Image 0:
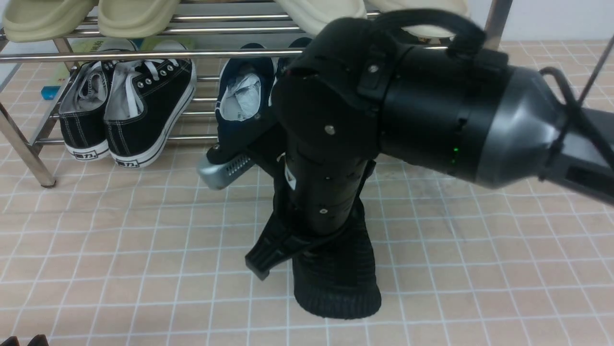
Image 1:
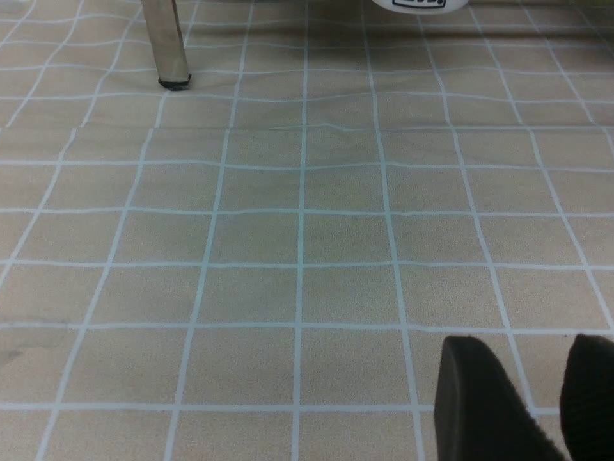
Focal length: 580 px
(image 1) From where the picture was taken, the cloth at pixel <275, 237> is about 0.348 m away.
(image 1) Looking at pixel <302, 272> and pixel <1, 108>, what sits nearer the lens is pixel <302, 272>.
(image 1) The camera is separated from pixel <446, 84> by 0.502 m.
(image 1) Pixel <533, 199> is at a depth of 0.376 m.
